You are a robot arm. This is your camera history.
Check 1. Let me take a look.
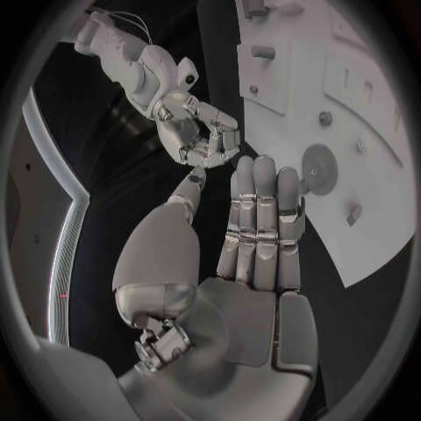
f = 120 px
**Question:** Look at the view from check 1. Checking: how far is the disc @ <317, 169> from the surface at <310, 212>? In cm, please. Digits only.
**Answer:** 8

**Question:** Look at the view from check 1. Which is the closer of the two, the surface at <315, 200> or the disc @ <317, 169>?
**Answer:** disc @ <317, 169>

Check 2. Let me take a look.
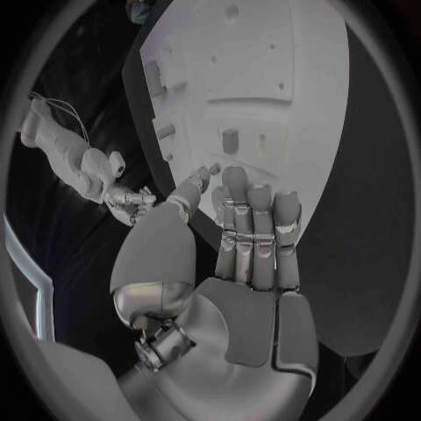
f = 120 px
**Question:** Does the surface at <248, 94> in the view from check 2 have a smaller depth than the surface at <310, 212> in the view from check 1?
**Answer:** Yes.

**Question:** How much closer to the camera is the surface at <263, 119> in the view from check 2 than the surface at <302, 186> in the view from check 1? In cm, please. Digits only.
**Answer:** 7

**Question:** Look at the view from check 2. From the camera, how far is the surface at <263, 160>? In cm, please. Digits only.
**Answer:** 13

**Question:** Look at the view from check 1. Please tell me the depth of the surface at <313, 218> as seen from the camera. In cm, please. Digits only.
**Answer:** 17

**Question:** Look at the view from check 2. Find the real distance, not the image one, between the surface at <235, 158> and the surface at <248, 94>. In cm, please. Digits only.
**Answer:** 7

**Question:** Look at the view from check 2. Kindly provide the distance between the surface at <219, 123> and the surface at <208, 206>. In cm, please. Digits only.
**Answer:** 18

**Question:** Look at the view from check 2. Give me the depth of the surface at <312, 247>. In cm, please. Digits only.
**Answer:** 14

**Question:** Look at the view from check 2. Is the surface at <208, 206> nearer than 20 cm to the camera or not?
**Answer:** No.

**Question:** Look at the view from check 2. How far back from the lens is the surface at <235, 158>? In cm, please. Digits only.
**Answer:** 16

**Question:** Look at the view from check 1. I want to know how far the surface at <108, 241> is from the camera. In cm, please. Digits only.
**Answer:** 86

